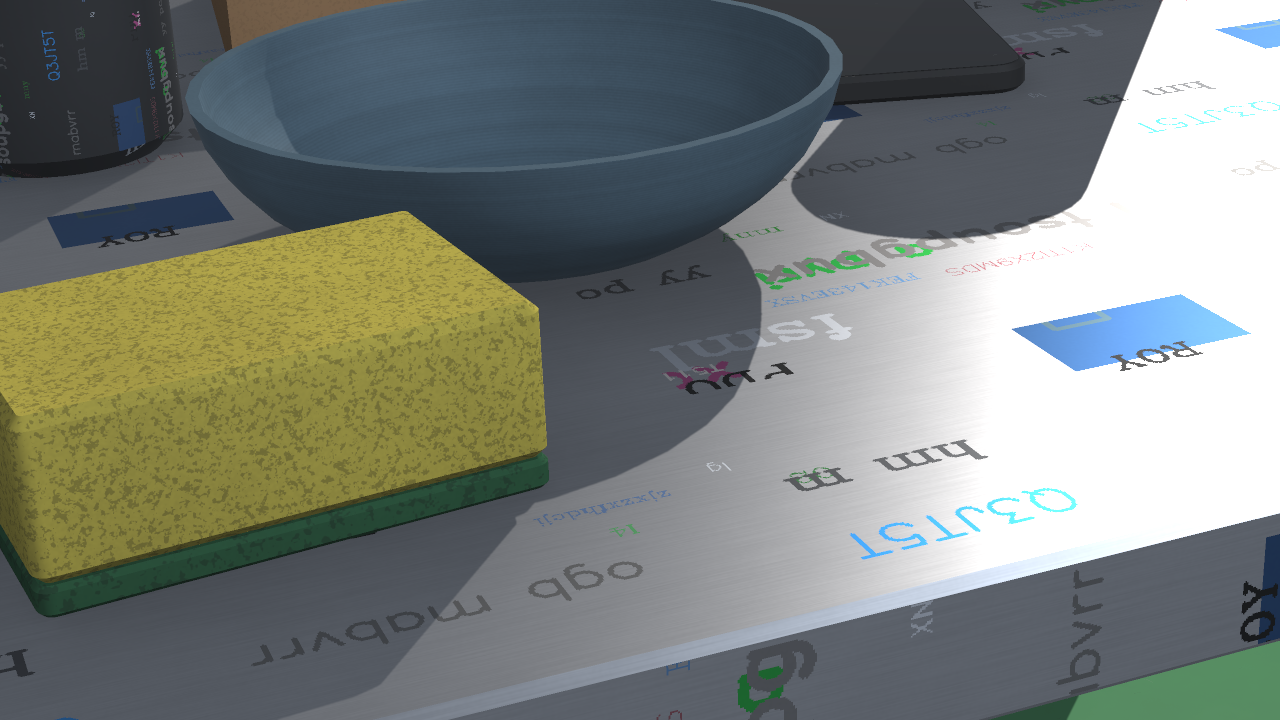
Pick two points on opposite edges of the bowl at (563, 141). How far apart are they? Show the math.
True span: about 13.4 cm
Edges: (202, 141), (811, 141)
Span in pixels = 811 - 202 = 609 px
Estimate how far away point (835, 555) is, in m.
0.384
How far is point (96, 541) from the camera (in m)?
0.373
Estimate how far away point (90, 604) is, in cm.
37.7
